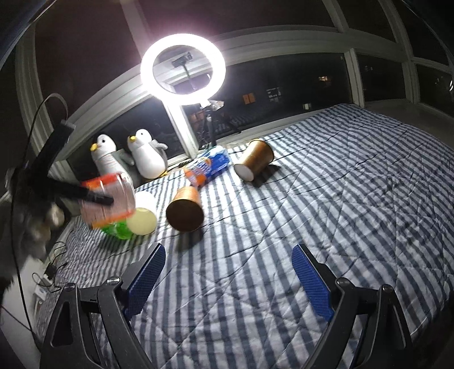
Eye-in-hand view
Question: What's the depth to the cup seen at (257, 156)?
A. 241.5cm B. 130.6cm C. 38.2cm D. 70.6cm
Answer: C

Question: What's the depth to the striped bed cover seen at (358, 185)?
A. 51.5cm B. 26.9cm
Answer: B

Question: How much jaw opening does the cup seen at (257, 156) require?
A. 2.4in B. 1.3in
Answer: A

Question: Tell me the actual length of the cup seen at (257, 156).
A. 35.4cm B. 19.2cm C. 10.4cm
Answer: C

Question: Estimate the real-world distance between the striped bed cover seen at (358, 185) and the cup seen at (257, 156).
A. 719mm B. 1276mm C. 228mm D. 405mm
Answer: C

